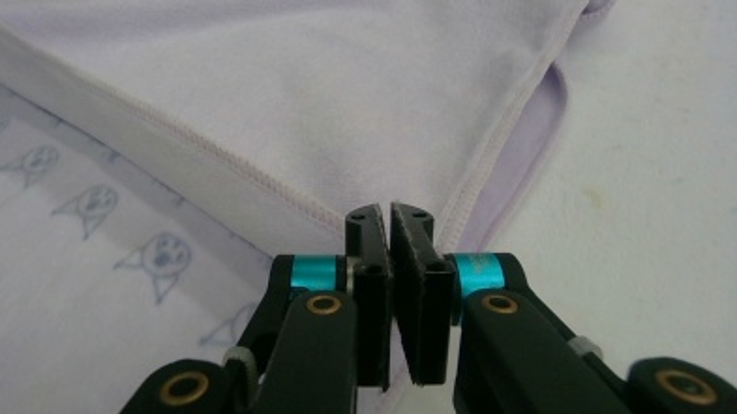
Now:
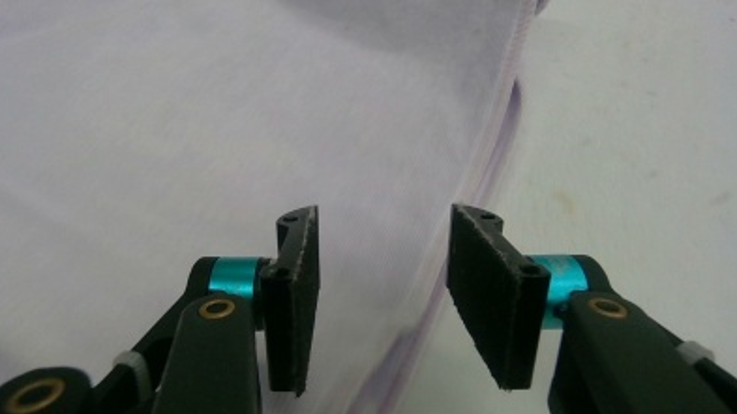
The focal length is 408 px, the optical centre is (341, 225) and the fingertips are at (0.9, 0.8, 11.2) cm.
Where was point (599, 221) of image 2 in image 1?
[624, 217]
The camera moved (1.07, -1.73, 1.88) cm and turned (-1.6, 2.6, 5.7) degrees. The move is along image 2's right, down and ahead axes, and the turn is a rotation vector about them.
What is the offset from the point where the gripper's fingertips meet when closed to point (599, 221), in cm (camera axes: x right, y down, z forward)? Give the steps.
In image 1: (624, 217)
Lens distortion: small
With the camera's turn undone = (624, 217) rotated by (1.6, -2.6, -5.7) degrees = (595, 180)
Disparity in y = 180 - 221 = -41 px
Pixels from centre = 180 - 225 = -45 px
Depth = (focal length * move down - pixels from centre * move ahead) / disparity = (408 * (-1.73) - (-45) * 1.88) / (-41) = (-705.84 - (-84.6)) / (-41) = -621.24 / (-41) = 15.2 cm
Right of the camera = (x - centre x) * depth / focal length = (599 - 341) * 15.2 / 408 = 9.6 cm
Down from the camera = (y - centre y) * depth / focal length = (221 - 225) * 15.2 / 408 = -0.1 cm
Offset = (right, down, depth) - fingertips = (9.6, -0.1, 15.2) - (0.9, 0.8, 11.2) = (8.7, -0.9, 4.0) cm
Between the fingers? no
